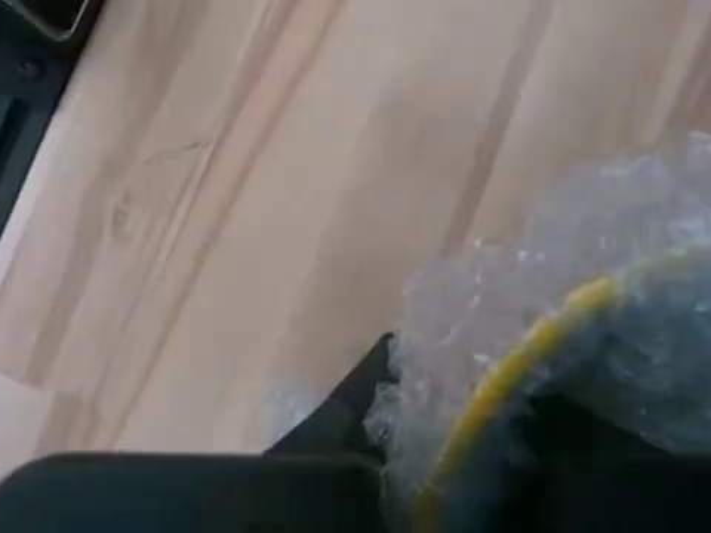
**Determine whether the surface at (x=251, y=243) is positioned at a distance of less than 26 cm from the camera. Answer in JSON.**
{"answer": true}

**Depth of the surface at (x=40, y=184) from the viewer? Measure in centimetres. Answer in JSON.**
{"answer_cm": 14.5}

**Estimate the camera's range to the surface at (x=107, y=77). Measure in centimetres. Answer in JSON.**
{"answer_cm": 14.5}

